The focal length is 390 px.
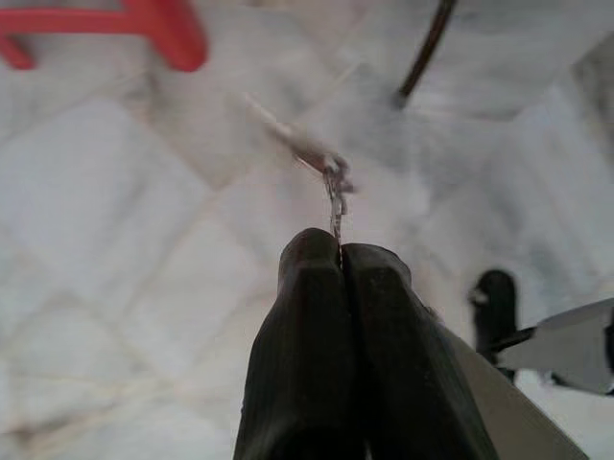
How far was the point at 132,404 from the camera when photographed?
670 millimetres

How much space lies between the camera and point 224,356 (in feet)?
2.195

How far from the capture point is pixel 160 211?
668 mm

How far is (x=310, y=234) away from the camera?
9.2 cm

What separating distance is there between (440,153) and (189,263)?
470mm

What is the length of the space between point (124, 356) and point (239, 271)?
0.247 meters

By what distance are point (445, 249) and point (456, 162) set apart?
0.152 metres

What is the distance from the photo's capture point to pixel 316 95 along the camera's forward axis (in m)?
0.667

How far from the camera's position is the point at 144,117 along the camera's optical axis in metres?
0.673

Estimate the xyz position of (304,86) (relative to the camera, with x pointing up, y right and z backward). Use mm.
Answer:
(247, -5, -668)

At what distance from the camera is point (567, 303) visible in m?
0.673

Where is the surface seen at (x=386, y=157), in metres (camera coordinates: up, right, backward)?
(0.125, 0.134, -0.666)

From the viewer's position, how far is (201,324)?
2.191ft

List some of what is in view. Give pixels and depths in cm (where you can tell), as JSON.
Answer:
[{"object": "pale marble floor", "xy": [115, 241], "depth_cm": 67.0}, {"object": "thin metal key ring", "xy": [336, 192]}, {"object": "thin black leg", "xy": [427, 47], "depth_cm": 55.5}, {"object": "keys", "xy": [296, 149]}]

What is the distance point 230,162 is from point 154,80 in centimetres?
19.7
